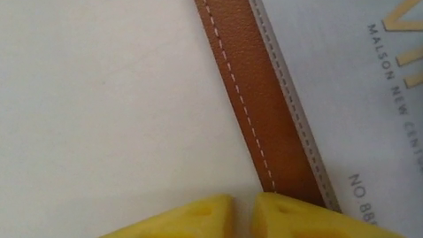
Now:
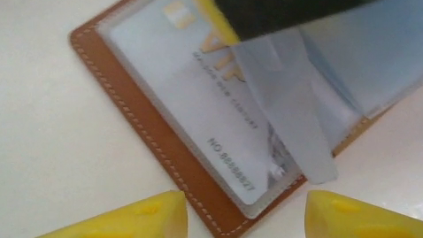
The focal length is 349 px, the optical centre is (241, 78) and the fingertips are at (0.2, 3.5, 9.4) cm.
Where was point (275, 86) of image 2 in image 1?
out of view
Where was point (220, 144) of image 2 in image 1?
[365, 188]
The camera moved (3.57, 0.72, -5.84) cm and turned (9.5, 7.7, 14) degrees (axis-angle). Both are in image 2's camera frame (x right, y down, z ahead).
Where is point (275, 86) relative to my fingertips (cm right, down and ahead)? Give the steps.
Same point in image 1: out of view, so can't triangulate
Depth ≈ 13.4 cm
Right of the camera = (x - centre x) · depth / focal length = (275 - 241) · 13.4 / 349 = 1.3 cm
Down from the camera = (y - centre y) · depth / focal length = (86 - 78) · 13.4 / 349 = 0.3 cm
From the fingertips = (right, down, depth) - fingertips = (1.3, 0.3, 13.4) - (0.2, 3.5, 9.4) = (1.1, -3.2, 4.0) cm
Would closing now pinch that exact spot? no
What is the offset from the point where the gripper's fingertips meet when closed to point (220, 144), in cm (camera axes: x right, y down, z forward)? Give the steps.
Same point in image 1: (365, 188)
Lens distortion: small
Without the rotation = (365, 188) rotated by (-9.5, -7.7, -14) degrees = (350, 219)
Shift in x = 350 - 220 = 130 px
Pixels from centre = 350 - 241 = 109 px
Depth = (focal length · move right - pixels from centre · move ahead) / shift = (349 · 3.57 - 109 · (-5.84)) / 130 = (1245.93 - (-636.56)) / 130 = 1882.49 / 130 = 14.5 cm
Right of the camera = (x - centre x) · depth / focal length = (220 - 241) · 14.5 / 349 = -0.9 cm
Down from the camera = (y - centre y) · depth / focal length = (144 - 78) · 14.5 / 349 = 2.7 cm
From the fingertips = (right, down, depth) - fingertips = (-0.9, 2.7, 14.5) - (0.2, 3.5, 9.4) = (-1.1, -0.8, 5.1) cm
Would closing now pinch that exact spot? no
